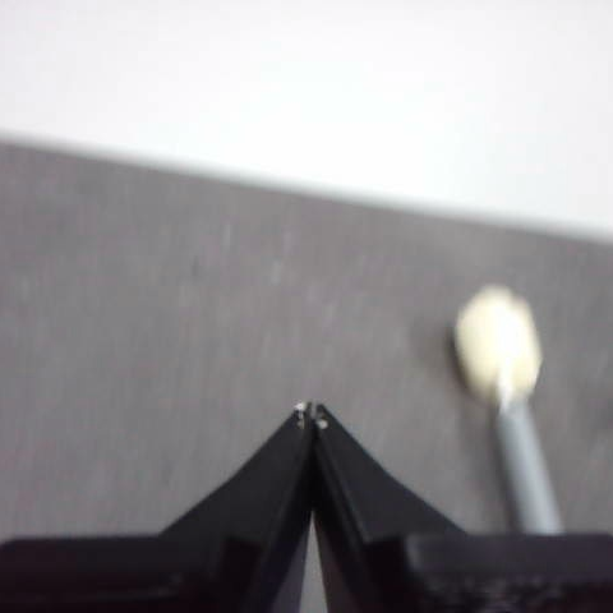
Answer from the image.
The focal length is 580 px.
fingertip distance (the cup brush)	36.0 cm
